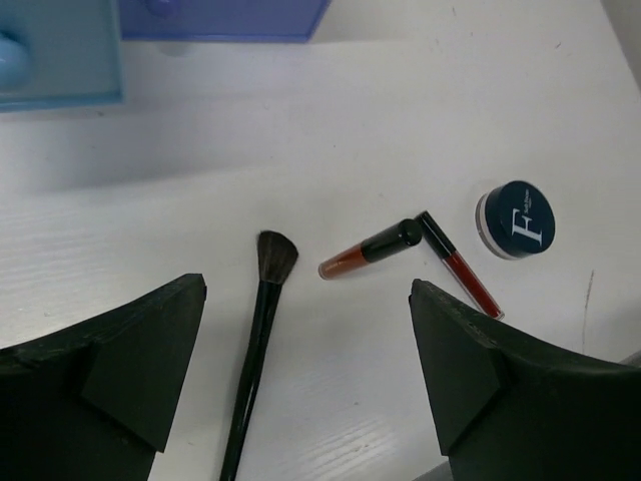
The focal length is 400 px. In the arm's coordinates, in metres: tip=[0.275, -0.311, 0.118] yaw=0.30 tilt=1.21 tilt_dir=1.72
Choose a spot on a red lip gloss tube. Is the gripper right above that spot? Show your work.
Red lip gloss tube: pixel (435, 235)
Going straight down, the gripper lands at: (246, 317)
Offset right in the picture ≈ 0.138 m
Offset up in the picture ≈ 0.067 m
Picture right, in the arm's axes = (cos(yaw), sin(yaw)) = (cos(0.30), sin(0.30)) = (0.955, 0.296)
Picture up, in the arm's axes = (-sin(yaw), cos(yaw)) = (-0.296, 0.955)
Move = offset right × picture right + offset up × picture up = 0.138 × (0.955, 0.296) + 0.067 × (-0.296, 0.955) = (0.112, 0.105) m
Target = tip + move = (0.275, -0.311) + (0.112, 0.105) = (0.387, -0.206) m
Distance to move = √(0.112² + 0.105²) = 0.154 m
Lined up (within 0.02 m)? 0.154 ≥ 0.02, so no
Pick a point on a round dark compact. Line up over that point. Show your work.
Round dark compact: pixel (515, 217)
Going straight down, the gripper lands at: (246, 317)
Offset right in the picture ≈ 0.206 m
Offset up in the picture ≈ 0.086 m
Picture right, in the arm's axes = (cos(yaw), sin(yaw)) = (cos(0.30), sin(0.30)) = (0.955, 0.296)
Picture up, in the arm's axes = (-sin(yaw), cos(yaw)) = (-0.296, 0.955)
Move = offset right × picture right + offset up × picture up = 0.206 × (0.955, 0.296) + 0.086 × (-0.296, 0.955) = (0.171, 0.143) m
Target = tip + move = (0.275, -0.311) + (0.171, 0.143) = (0.446, -0.168) m
Distance to move = √(0.171² + 0.143²) = 0.223 m
Lined up already (within 0.02 m)? 0.223 ≥ 0.02, so no
